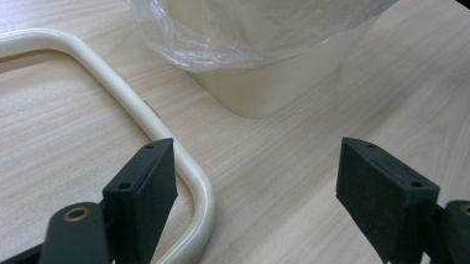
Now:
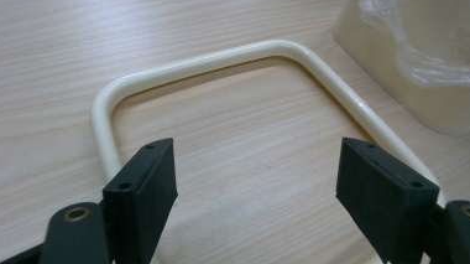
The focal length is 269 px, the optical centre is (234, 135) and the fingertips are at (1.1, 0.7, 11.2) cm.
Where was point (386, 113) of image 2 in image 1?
[186, 104]
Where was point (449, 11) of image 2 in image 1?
out of view
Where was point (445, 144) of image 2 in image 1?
[250, 129]
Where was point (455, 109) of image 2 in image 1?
[247, 91]
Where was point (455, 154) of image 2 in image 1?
[259, 138]
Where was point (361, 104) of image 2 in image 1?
[136, 101]
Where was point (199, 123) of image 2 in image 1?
out of view
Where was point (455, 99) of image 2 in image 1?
[242, 80]
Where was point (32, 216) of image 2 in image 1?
out of view
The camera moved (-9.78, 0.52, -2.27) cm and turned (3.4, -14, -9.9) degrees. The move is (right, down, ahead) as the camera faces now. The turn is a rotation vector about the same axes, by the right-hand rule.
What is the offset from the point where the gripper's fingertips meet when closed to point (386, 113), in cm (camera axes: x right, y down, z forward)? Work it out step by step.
Same point in image 1: (186, 104)
Lens distortion: small
Corrected for the turn = (186, 104) rotated by (-3.4, 14, 9.9) degrees = (257, 118)
Disparity in x = 257 − 386 = -129 px
Pixels from centre = 257 − 234 = 23 px
Depth = (focal length × move right − pixels from centre × move ahead) / disparity = (269 × (-9.78) − 23 × (-2.27)) / (-129) = (-2630.82 − (-52.21)) / (-129) = -2578.61 / (-129) = 20.0 cm
Right of the camera = (x − centre x) × depth / focal length = (386 − 234) × 20.0 / 269 = 11.3 cm
Down from the camera = (y − centre y) × depth / focal length = (113 − 135) × 20.0 / 269 = -1.6 cm
Offset = (right, down, depth) − fingertips = (11.3, -1.6, 20.0) − (1.1, 0.7, 11.2) = (10.2, -2.3, 8.8) cm
Would the fingertips close on that exact spot? no
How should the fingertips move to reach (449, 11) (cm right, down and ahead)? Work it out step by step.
Same point in image 1: out of view, so can't triangulate
Depth by eye ≈ 15.9 cm
Right of the camera ≈ 12.9 cm
Down from the camera ≈ -7.4 cm
Offset = (right, down, depth) − fingertips = (12.9, -7.4, 15.9) − (1.1, 0.7, 11.2) = (11.8, -8.1, 4.7) cm
Would the fingertips close on that exact spot? no
